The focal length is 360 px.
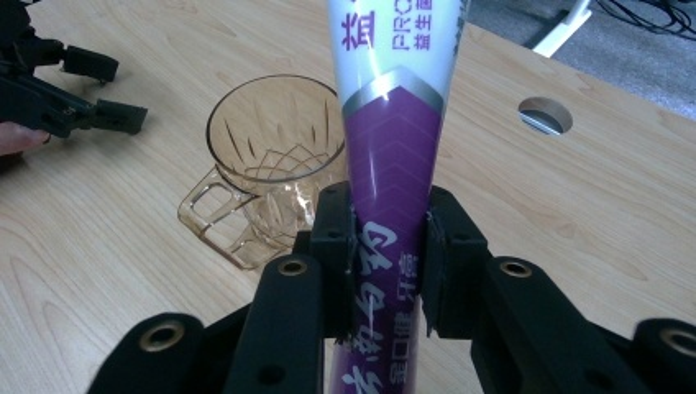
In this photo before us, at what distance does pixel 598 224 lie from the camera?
0.274 m

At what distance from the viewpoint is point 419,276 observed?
0.295 ft

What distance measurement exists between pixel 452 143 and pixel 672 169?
0.187 metres

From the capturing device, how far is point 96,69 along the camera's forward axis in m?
0.341

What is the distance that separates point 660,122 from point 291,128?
0.346 m

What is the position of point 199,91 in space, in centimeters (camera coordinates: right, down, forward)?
(-14.6, -10.4, 35.1)

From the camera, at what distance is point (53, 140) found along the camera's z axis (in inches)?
12.40

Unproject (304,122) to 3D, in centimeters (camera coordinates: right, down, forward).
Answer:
(-2.9, -5.0, 24.2)

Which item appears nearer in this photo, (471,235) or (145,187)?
(471,235)

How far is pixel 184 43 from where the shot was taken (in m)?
0.393

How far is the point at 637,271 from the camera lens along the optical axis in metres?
0.253

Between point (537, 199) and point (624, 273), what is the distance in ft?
0.251

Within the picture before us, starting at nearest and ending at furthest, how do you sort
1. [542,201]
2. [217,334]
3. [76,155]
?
[217,334] → [542,201] → [76,155]

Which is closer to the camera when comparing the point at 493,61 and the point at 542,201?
the point at 542,201

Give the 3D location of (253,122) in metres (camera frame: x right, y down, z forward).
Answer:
(-0.060, -0.048, 0.230)

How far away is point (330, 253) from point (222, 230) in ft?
0.688

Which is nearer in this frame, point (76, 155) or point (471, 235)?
point (471, 235)

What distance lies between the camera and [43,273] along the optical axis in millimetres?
248

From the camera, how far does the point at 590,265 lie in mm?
255

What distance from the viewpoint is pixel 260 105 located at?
22.4cm

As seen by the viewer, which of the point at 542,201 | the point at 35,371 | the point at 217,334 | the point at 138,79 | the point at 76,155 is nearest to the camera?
the point at 217,334

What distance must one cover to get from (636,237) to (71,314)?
405mm

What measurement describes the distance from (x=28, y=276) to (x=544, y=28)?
173.2 cm
